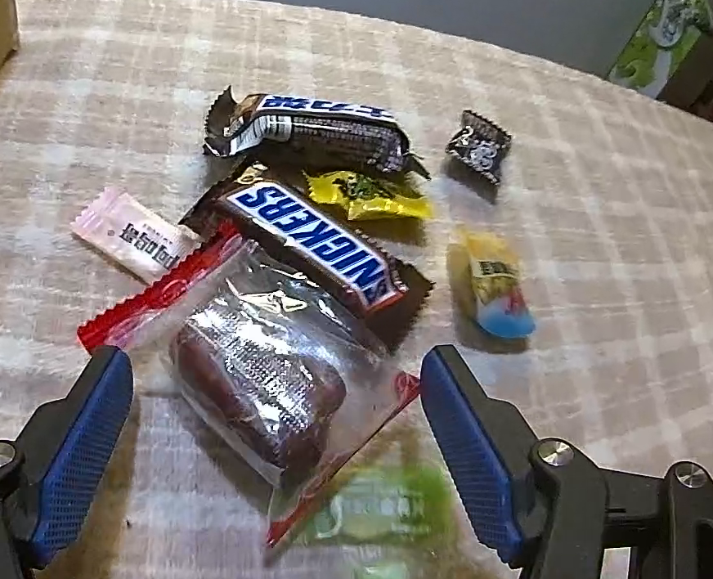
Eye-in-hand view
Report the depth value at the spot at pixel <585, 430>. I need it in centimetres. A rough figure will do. 15 centimetres.
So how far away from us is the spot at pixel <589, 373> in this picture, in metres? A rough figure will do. 0.16 metres.
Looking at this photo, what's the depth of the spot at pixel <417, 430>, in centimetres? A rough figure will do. 13 centimetres.
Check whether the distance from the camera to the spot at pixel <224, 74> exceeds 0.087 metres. Yes.
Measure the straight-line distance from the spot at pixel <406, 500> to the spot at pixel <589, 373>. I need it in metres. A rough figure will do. 0.09 metres.
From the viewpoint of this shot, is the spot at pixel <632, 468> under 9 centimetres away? No.
